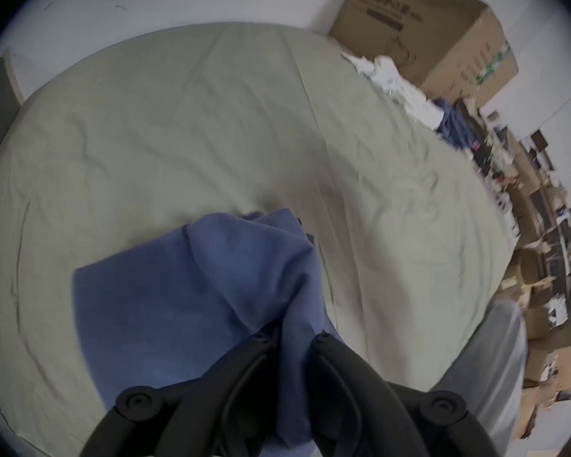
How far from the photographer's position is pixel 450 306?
0.741 feet

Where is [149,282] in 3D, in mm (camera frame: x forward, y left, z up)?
(148, 120, -45)

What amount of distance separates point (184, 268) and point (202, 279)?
20mm

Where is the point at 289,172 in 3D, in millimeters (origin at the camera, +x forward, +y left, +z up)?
(237, -4, 68)

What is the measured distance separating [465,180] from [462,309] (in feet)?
1.203

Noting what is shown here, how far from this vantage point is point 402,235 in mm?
246

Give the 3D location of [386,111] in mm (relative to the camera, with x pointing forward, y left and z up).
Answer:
(384, -233, 278)

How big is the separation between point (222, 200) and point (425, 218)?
0.302m

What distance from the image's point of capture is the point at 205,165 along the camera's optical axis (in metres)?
0.215

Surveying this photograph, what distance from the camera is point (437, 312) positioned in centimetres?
21.6

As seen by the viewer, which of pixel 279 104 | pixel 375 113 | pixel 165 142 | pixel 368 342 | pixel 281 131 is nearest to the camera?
pixel 368 342

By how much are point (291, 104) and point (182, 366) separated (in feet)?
1.230

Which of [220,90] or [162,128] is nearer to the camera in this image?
[162,128]

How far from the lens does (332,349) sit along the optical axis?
0.075 m

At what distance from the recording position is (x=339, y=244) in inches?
8.51

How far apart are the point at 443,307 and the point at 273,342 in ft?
0.924

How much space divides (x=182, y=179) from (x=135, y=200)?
59 mm

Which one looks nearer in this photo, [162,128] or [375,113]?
[162,128]

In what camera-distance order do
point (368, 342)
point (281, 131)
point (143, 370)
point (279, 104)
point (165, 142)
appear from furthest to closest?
point (279, 104), point (281, 131), point (165, 142), point (368, 342), point (143, 370)

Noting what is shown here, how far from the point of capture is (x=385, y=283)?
0.213m

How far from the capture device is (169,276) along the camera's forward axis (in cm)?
15.4

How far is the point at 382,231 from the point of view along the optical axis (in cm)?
23.9

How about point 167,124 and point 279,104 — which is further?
point 279,104
